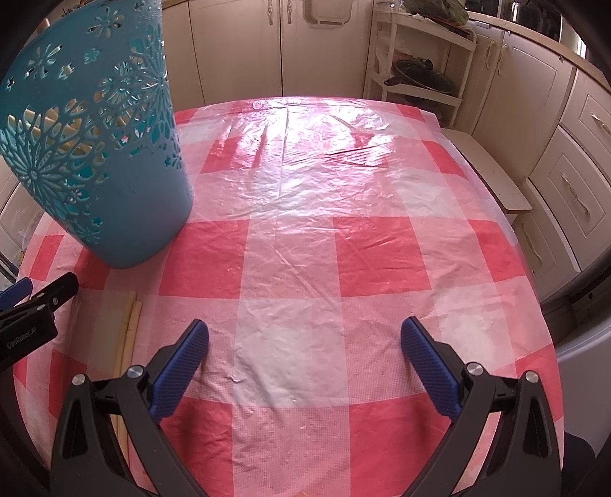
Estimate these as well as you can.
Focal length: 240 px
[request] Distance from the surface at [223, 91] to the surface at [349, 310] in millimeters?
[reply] 1101 millimetres
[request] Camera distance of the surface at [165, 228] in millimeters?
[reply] 134 millimetres
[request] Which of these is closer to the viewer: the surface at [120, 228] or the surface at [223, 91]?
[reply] The surface at [120, 228]
